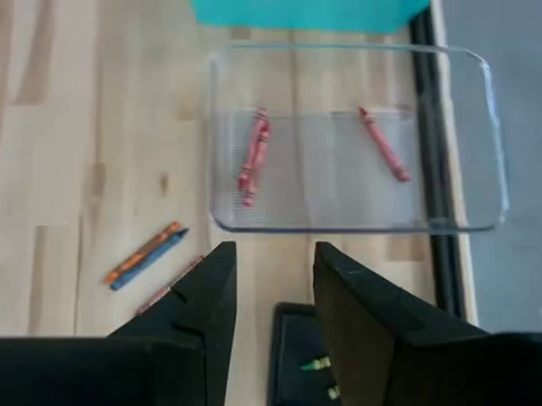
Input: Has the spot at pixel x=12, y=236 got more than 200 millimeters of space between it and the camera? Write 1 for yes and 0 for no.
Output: 1
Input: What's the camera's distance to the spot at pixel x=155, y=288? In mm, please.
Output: Depth: 354 millimeters.
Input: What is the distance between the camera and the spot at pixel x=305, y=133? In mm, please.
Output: It's about 398 millimeters away.
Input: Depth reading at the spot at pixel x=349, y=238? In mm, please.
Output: Around 386 millimeters.
